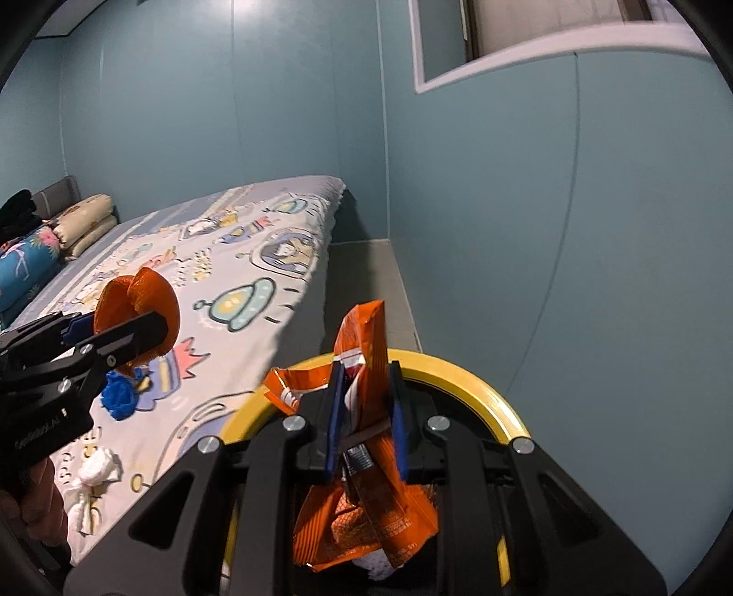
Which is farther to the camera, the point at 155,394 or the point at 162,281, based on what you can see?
the point at 155,394

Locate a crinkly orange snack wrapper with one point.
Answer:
[367, 504]

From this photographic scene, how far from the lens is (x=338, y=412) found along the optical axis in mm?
86

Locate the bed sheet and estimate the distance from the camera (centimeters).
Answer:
(238, 257), 65.0 centimeters

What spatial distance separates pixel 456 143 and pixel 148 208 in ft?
6.784

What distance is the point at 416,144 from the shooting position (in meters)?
0.803

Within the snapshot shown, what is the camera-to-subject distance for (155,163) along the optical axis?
52.98 inches

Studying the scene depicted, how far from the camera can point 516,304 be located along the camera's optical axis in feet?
1.129

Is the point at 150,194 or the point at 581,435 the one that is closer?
the point at 581,435

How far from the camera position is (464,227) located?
0.516m

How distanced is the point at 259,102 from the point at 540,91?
1606 millimetres

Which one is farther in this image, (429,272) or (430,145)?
(429,272)

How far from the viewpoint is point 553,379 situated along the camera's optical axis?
0.257 meters

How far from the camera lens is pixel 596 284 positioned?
0.187 metres

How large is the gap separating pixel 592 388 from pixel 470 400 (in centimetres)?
12.4

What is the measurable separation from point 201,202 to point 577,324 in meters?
1.715

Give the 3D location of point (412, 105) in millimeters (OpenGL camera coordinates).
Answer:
(149, 619, -744)

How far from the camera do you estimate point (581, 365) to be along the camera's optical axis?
21.0 cm

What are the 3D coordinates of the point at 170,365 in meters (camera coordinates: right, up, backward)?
(-0.316, -0.108, -0.364)
